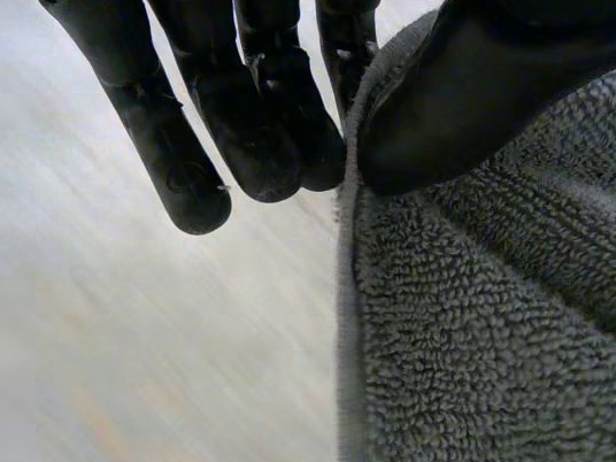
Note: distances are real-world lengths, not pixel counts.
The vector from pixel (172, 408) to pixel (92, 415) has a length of 8.5 centimeters.
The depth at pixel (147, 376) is 51.2 centimeters.
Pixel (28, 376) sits 51.5 centimeters from the camera.
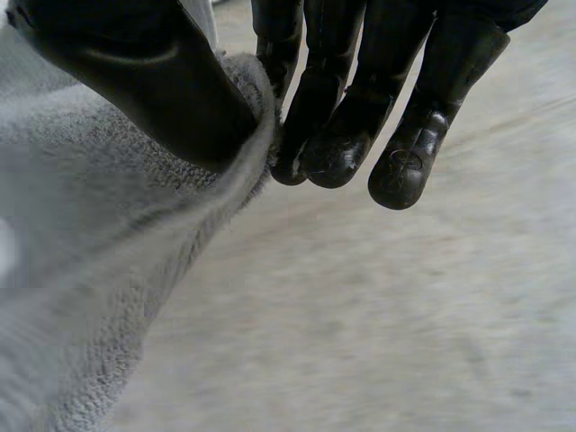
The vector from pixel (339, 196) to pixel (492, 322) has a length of 29.4 centimeters.
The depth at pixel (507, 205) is 57.0 centimeters.
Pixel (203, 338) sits 53.7 centimeters from the camera.
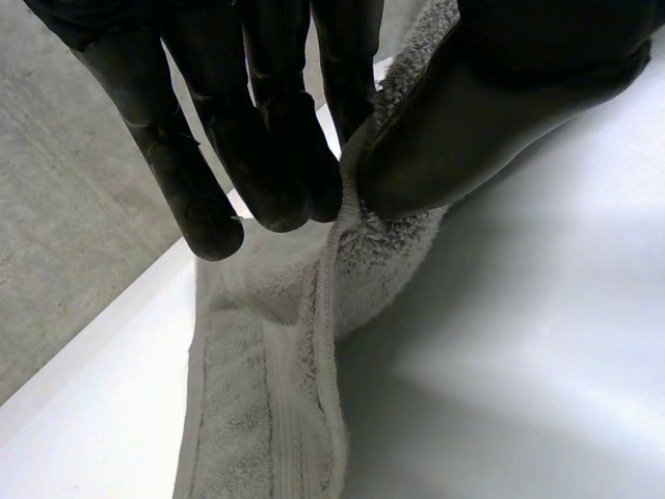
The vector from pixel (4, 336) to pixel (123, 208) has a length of 24.3 centimeters.
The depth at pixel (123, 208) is 66.2 centimeters.
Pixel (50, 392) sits 50.0 centimeters from the camera.
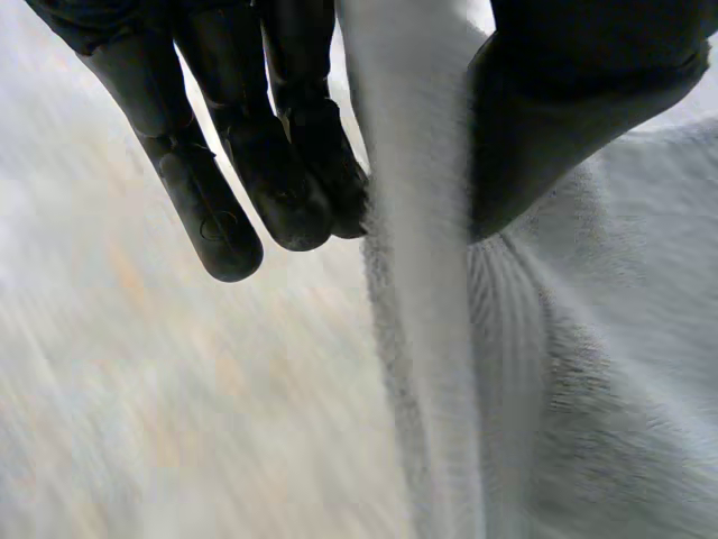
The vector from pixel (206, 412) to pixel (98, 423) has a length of 11.3 centimeters.
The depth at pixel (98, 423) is 46.8 centimeters.
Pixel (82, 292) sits 50.8 centimeters from the camera.
